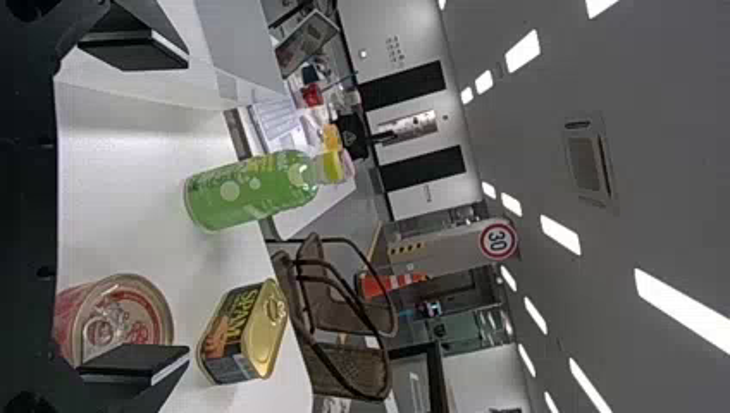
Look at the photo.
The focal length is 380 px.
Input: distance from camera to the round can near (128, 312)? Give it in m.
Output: 0.236
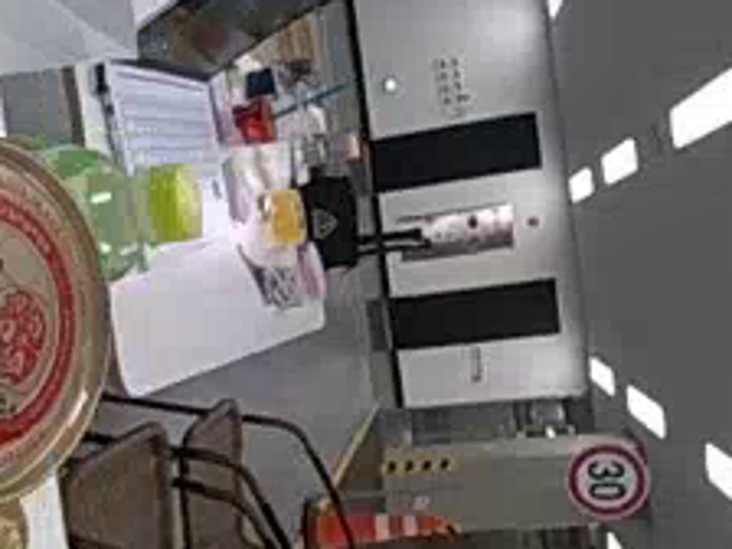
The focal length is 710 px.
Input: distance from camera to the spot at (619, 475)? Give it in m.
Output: 4.088
